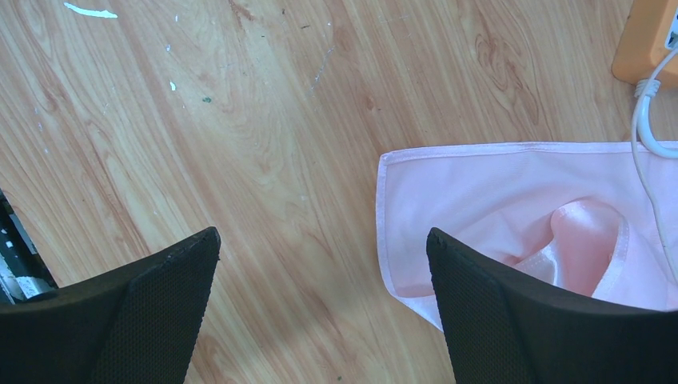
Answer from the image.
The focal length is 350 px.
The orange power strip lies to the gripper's right.
